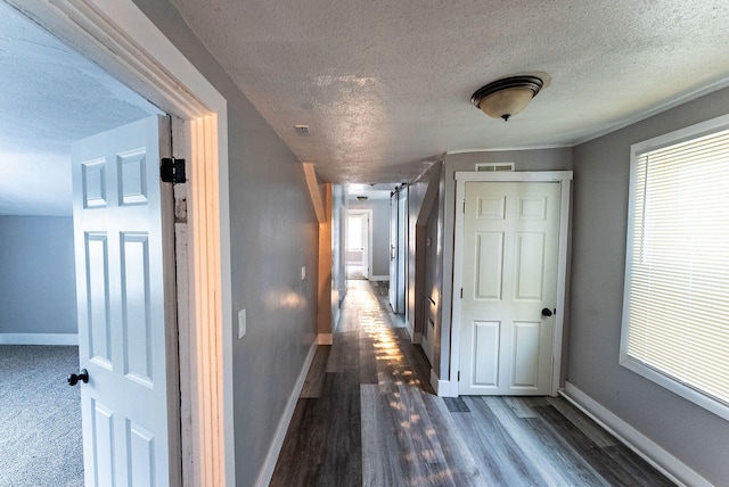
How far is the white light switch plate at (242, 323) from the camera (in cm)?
133.9
